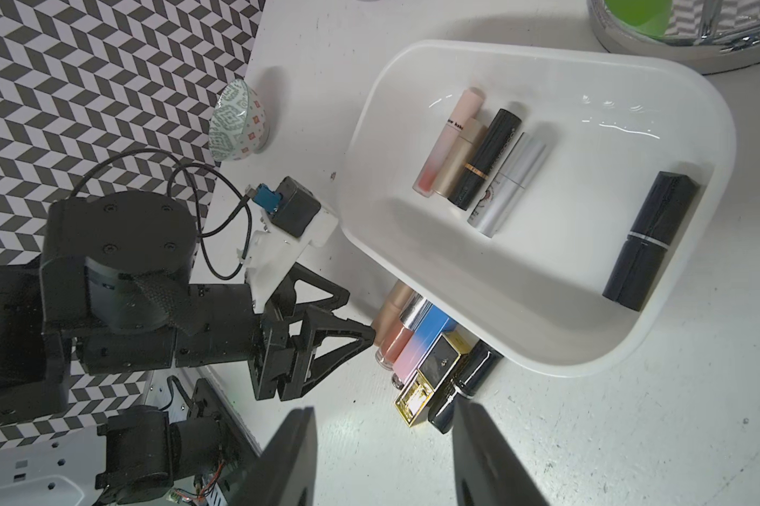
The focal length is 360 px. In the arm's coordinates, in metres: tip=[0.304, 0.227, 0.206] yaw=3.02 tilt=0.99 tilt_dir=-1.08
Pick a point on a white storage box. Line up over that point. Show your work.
White storage box: at (488, 50)
Going straight down, the gripper lands at: (537, 376)
Offset right in the picture ≈ -0.008 m
Offset up in the picture ≈ 0.195 m
Picture right, in the arm's axes = (cos(yaw), sin(yaw)) = (cos(3.02), sin(3.02)) = (-0.993, 0.121)
Picture up, in the arm's axes = (-sin(yaw), cos(yaw)) = (-0.121, -0.993)
Move = offset right · picture right + offset up · picture up = -0.008 · (-0.993, 0.121) + 0.195 · (-0.121, -0.993) = (-0.016, -0.195) m
New position = tip + move = (0.304, 0.227) + (-0.016, -0.195) = (0.288, 0.032) m
Distance to move = √((-0.016)² + (-0.195)²) = 0.196 m
Lined up to begin with (within 0.02 m)? 0.196 ≥ 0.02, so no
